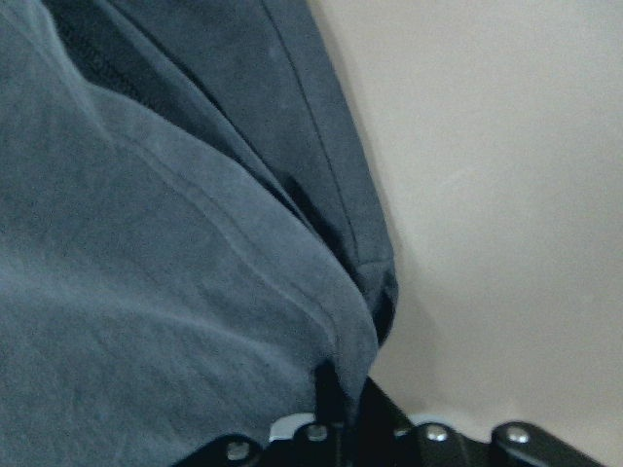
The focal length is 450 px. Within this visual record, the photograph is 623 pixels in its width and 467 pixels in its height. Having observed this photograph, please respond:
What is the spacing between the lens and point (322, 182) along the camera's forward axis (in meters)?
0.159

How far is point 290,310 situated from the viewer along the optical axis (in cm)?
16.4

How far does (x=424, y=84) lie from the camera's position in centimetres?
15.8

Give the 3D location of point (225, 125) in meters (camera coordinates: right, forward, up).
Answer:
(-0.033, 0.163, 0.038)

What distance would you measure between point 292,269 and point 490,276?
0.072 metres

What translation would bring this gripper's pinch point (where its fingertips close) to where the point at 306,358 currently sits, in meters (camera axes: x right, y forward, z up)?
(-0.015, 0.003, 0.014)

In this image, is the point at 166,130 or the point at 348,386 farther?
the point at 166,130

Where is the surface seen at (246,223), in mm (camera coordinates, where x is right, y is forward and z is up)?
(-26, 167, 3)

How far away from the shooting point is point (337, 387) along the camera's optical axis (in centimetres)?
14.2

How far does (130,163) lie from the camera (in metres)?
0.174

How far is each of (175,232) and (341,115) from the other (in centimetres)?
7.7

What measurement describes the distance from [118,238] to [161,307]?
0.032 m

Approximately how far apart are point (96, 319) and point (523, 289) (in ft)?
0.555

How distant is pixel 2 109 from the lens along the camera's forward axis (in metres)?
0.175

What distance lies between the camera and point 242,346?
0.175 m

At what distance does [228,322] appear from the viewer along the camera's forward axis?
0.573 feet

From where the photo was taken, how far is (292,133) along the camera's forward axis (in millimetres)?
159

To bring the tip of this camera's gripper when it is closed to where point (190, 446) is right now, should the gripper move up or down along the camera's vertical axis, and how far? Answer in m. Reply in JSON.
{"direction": "down", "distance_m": 0.031}

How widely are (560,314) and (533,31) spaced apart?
0.100 meters

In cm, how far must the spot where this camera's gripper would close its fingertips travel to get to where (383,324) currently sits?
2.9

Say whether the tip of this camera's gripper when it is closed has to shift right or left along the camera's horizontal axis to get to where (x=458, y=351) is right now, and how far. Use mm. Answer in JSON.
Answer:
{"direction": "right", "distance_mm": 43}

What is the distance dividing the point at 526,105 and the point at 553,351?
0.295ft

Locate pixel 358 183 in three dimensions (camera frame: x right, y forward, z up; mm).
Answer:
(15, 160, 17)

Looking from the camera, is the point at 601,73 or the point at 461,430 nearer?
the point at 601,73
